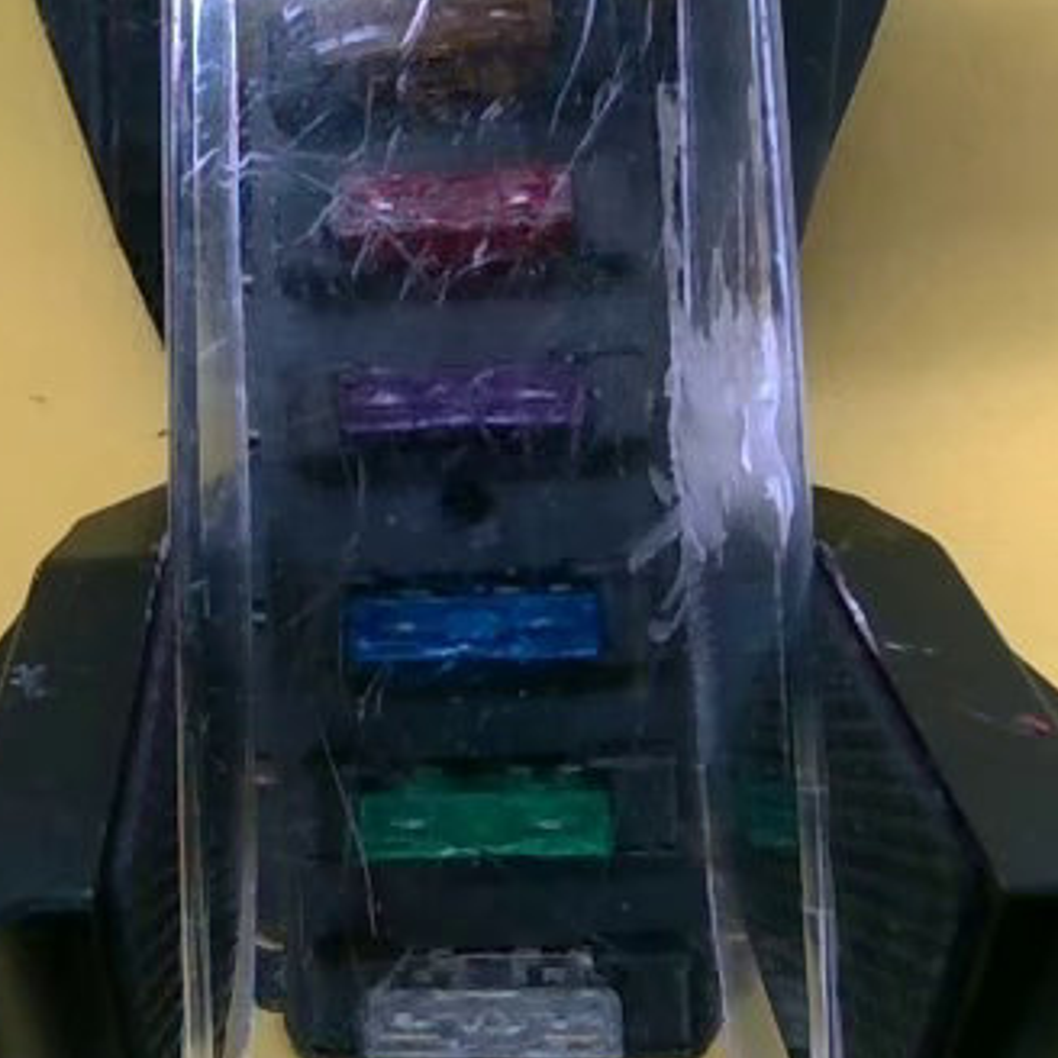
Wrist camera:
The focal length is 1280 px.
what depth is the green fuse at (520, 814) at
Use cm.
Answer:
8.4 centimetres
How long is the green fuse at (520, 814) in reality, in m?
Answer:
0.016 metres
